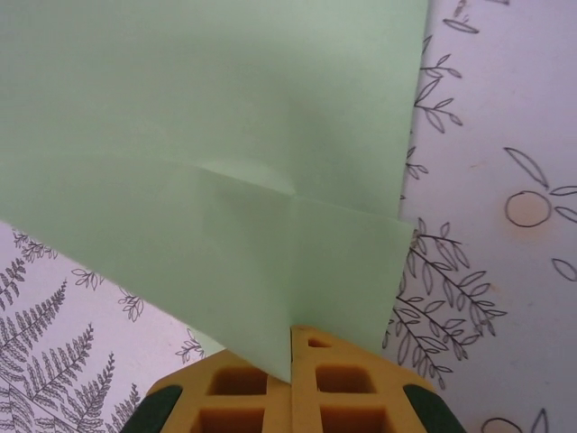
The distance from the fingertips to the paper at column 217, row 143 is 6 cm.
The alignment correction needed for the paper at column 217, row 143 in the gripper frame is 2 cm left and 5 cm up.
